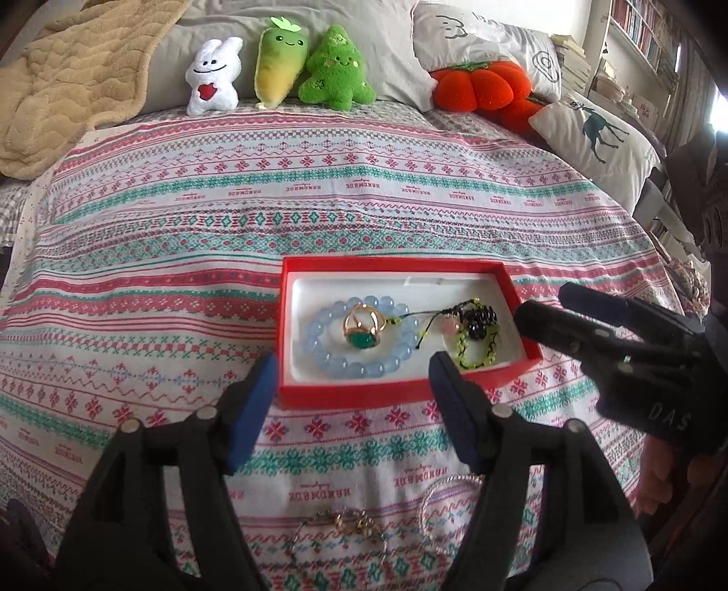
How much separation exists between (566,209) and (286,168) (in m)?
0.45

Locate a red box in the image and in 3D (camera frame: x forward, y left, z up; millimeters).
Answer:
(410,390), at (156, -35, -62)

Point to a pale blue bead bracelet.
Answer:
(319, 350)

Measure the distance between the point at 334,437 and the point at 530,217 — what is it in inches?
15.77

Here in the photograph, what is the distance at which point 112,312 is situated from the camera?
17.6 centimetres

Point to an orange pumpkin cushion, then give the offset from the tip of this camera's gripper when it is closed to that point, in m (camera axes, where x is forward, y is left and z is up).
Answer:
(478, 87), offset (0.416, -0.335, 0.564)

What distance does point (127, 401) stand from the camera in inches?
5.31

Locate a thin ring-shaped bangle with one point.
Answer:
(437, 500)

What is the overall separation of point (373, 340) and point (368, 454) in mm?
78

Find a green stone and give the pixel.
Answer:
[362, 330]

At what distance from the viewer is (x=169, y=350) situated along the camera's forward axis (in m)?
0.17

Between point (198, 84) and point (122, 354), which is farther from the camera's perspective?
point (198, 84)

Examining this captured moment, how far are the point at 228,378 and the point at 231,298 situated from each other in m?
0.07

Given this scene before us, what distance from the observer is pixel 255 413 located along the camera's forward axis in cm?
8.6

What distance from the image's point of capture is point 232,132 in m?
0.33

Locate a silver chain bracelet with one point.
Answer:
(341,523)

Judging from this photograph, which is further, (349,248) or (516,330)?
(349,248)

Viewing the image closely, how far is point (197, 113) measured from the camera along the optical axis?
1.375ft

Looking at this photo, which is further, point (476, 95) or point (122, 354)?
point (476, 95)

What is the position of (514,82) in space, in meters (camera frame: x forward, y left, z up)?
(0.521, -0.452, 0.567)

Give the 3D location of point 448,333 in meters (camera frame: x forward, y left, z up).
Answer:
(0.188, -0.068, -0.033)

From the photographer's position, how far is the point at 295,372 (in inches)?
6.11

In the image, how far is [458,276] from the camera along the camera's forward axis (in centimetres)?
21.3
